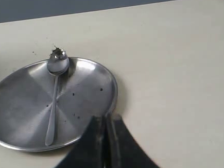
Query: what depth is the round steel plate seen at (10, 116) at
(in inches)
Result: The round steel plate seen at (10, 116) lies at roughly 15.2 in from the camera.
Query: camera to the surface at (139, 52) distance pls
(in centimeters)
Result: Along the camera's viewing axis, the surface at (139, 52) is 50.7 cm out.
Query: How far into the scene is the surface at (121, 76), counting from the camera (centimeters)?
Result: The surface at (121, 76) appears at a camera distance of 45.2 cm.
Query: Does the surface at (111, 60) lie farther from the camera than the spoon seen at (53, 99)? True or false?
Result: True
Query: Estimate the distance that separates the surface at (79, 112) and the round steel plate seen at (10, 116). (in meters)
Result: The distance of the surface at (79, 112) from the round steel plate seen at (10, 116) is about 0.103 m.
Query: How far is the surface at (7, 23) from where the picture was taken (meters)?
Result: Relative to the camera, the surface at (7, 23) sits at a depth of 0.669 m.
